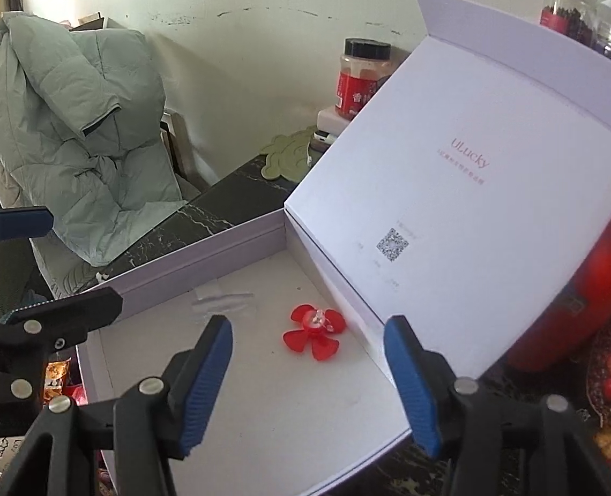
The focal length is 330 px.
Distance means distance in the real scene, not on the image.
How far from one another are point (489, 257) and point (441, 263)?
34 millimetres

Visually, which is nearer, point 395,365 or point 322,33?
point 395,365

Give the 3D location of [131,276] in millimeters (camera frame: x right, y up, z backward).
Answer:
(-153, -26, -262)

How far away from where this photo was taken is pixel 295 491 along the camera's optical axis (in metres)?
0.195

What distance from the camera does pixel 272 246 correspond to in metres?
0.334

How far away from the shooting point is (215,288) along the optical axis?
314mm

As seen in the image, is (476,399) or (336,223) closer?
(476,399)

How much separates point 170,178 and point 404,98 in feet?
2.308

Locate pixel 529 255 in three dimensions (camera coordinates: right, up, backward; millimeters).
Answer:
(143, -6, -175)

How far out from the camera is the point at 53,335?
8.9cm

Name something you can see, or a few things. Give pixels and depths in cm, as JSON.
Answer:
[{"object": "box floor", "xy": [284, 428], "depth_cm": 22.8}]

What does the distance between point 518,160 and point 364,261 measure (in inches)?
5.42

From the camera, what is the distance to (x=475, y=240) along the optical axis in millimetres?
199

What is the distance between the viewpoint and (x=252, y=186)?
0.426m

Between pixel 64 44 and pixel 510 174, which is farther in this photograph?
pixel 64 44

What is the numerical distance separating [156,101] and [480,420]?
2.794 ft

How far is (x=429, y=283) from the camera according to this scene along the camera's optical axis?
21.3cm

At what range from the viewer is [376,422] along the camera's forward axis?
0.230 m
